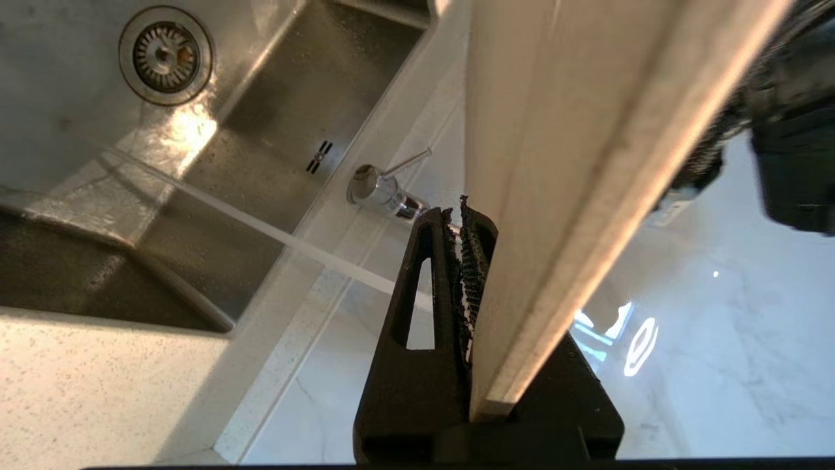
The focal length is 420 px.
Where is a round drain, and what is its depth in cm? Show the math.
Location: (164, 43)
Edge pixels: (119, 56), (211, 56)
Apparent span = 211 − 119 = 92 px
Real span ≈ 11.0 cm
Distance = focal length × real span / apparent span = 420 × 11.0 / 92 = 50.2 cm
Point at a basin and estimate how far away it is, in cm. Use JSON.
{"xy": [120, 252], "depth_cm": 52.9}
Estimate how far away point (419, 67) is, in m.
0.60
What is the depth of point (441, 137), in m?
0.68
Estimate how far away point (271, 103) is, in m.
0.60
